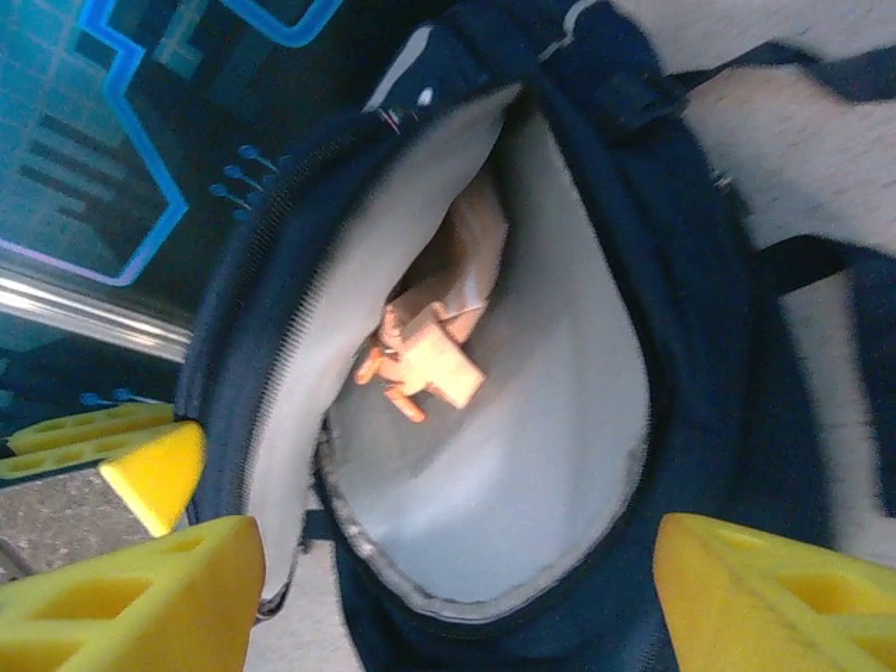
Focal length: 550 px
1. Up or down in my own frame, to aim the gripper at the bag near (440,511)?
down
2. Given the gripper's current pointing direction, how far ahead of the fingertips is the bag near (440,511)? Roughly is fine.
0.17 metres
